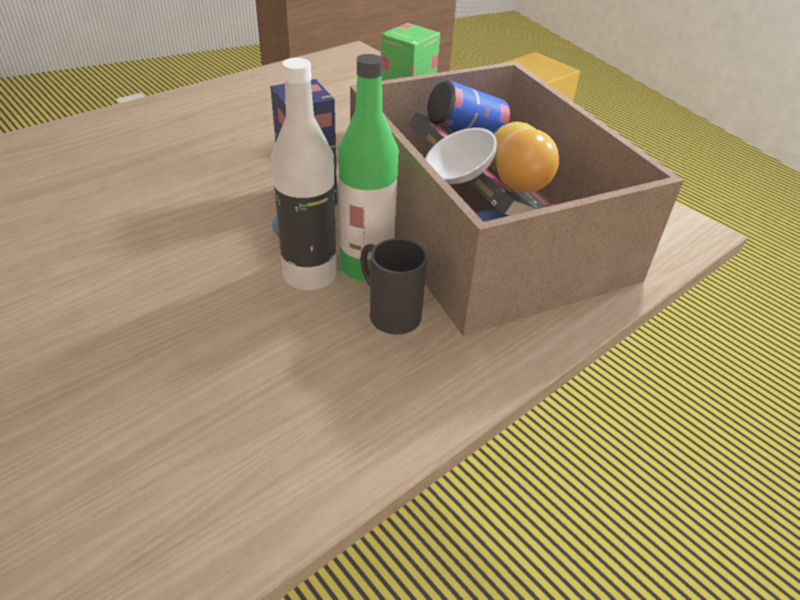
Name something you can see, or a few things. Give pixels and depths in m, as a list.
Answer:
- can [466, 108]: 0.962 m
- bottle [304, 187]: 0.778 m

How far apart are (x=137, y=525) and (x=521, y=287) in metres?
0.510

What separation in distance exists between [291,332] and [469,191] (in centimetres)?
43.0

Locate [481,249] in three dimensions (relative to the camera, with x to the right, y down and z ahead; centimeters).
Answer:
(9.4, -5.8, 74.2)

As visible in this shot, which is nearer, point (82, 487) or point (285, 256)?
point (82, 487)

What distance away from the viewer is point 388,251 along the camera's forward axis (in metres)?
0.820

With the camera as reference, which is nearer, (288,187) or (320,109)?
(288,187)

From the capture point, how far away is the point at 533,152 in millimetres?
826

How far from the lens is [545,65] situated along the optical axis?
7.565 feet

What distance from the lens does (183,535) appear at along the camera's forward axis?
2.024 feet

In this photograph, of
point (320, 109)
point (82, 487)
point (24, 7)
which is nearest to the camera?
point (82, 487)

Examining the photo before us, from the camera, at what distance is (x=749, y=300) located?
233.0 centimetres

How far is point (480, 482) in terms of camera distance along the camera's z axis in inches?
67.75

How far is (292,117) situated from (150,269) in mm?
325

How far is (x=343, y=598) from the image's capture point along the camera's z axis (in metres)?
1.478

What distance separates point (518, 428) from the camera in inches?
73.18

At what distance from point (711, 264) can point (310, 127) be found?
635 mm

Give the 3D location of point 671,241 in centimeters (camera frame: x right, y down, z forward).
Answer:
(42.6, -9.2, 101.2)
